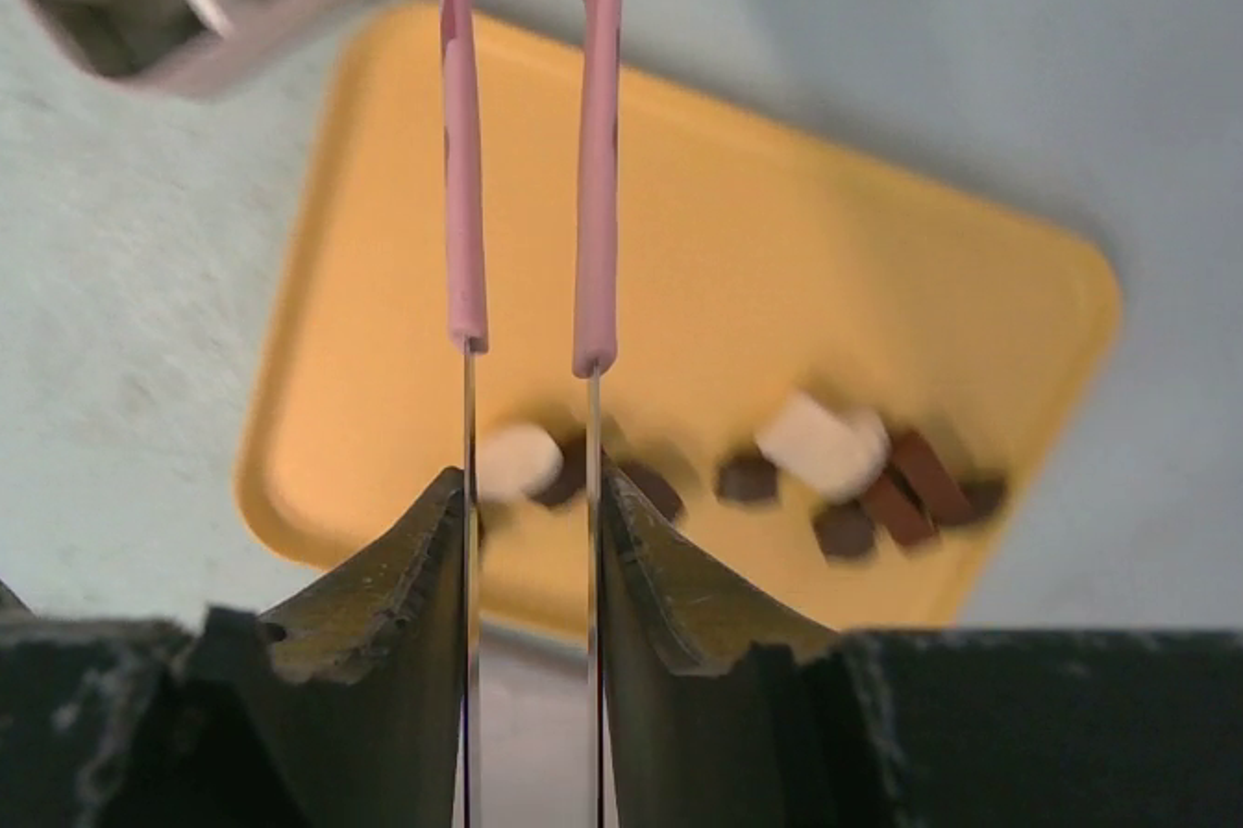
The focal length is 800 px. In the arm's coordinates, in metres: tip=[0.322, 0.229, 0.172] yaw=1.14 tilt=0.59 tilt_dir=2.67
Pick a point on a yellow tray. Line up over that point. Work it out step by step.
Yellow tray: at (824, 274)
Spot straight below the gripper: (523, 308)
Error right in the image ≈ 0.116 m
Error up in the image ≈ 0.011 m
Image right, in the arm's axes = (cos(yaw), sin(yaw)) = (cos(1.14), sin(1.14)) = (0.418, 0.909)
Image up, in the arm's axes = (-sin(yaw), cos(yaw)) = (-0.909, 0.418)
Move = error right * image right + error up * image up = 0.116 * (0.418, 0.909) + 0.011 * (-0.909, 0.418) = (0.038, 0.110) m
Goal = tip + move = (0.322, 0.229) + (0.038, 0.110) = (0.360, 0.339) m
Distance to move = sqrt(0.038^2 + 0.110^2) = 0.116 m
Lined up before moving (within 0.02 m)? 0.116 >= 0.02, so no
